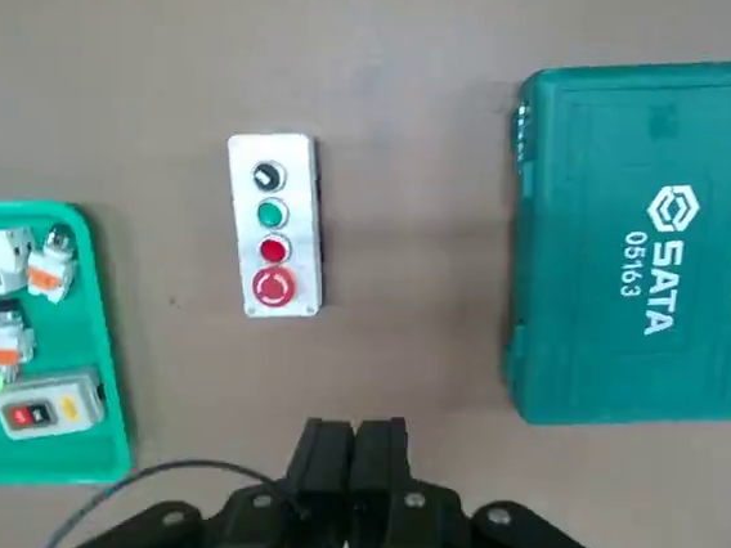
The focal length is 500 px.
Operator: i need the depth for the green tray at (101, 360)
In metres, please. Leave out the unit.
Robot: 0.56
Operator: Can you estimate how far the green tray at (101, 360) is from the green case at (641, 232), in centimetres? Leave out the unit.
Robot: 57
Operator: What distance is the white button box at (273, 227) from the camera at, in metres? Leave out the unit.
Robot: 0.46
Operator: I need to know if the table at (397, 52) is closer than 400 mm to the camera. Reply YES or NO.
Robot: NO
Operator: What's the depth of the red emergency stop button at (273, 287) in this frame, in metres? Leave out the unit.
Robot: 0.46
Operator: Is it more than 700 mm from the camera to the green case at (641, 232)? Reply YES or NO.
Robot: NO
